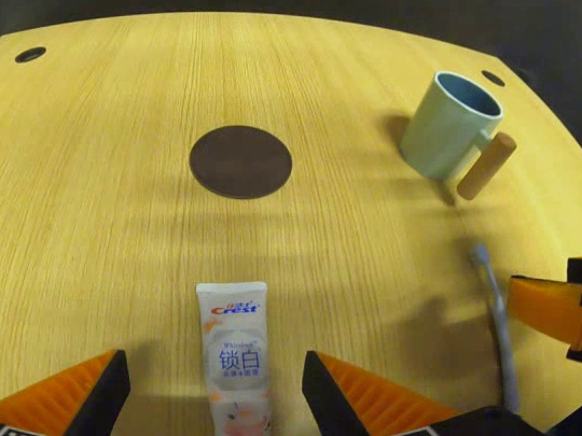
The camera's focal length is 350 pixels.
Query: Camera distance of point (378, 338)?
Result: It's about 0.248 metres away.
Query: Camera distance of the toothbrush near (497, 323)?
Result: It's about 0.268 metres away.
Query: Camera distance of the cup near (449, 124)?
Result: It's about 0.299 metres away.
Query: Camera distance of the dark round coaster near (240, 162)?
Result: It's about 0.318 metres away.
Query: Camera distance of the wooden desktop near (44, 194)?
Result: It's about 0.260 metres away.
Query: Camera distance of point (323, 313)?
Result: It's about 0.252 metres away.
